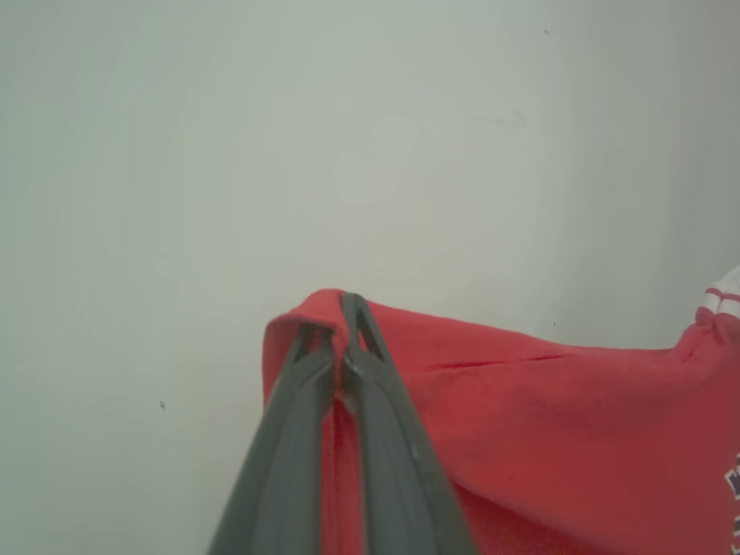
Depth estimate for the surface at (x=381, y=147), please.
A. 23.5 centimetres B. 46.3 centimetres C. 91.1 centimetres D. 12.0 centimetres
B
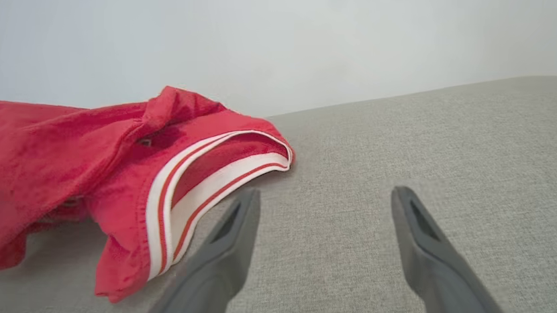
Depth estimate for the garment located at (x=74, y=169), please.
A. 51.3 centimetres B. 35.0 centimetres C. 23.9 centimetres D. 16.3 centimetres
C
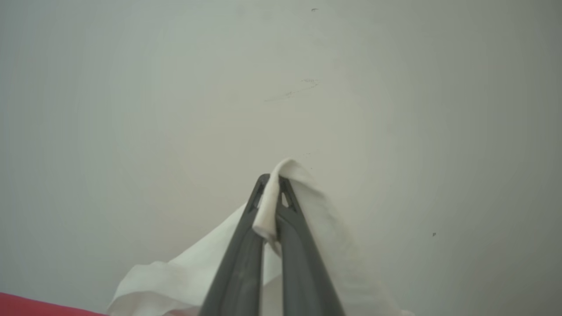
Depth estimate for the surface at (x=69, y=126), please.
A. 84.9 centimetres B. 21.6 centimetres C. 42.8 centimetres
C
